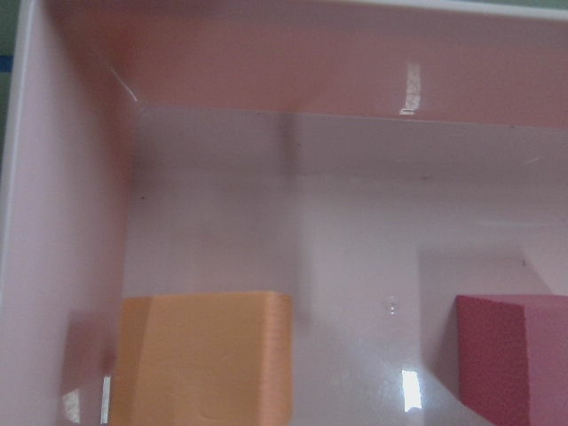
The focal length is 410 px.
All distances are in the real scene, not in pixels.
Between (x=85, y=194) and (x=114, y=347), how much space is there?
8.9 centimetres

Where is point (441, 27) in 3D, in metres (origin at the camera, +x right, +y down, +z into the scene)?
(0.061, -0.073, 0.160)

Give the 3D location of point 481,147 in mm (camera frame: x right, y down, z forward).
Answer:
(120, -41, 252)

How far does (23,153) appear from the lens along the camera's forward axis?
0.448 feet

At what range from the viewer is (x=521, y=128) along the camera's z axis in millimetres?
256

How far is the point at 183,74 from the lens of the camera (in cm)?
20.3

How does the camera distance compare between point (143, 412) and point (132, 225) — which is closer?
point (143, 412)

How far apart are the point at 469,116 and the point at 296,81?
0.110 metres

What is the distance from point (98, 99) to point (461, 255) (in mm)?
212

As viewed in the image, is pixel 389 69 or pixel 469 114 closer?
pixel 389 69

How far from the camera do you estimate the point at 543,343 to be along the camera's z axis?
18.0 centimetres

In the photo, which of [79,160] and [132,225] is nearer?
[79,160]

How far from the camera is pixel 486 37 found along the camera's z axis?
0.166 m

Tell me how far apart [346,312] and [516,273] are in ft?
0.347

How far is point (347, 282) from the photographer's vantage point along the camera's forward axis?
237 millimetres

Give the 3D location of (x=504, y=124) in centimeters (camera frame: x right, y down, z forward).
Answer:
(13.6, -5.6, 25.4)

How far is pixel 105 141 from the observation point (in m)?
0.198

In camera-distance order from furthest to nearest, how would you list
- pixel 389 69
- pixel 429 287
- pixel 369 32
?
pixel 429 287, pixel 389 69, pixel 369 32

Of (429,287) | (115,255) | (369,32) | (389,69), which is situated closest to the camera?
(369,32)

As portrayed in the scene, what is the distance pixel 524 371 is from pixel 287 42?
0.577ft

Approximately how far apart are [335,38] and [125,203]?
0.459 feet

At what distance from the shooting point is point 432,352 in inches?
9.31

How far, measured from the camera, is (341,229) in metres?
0.240
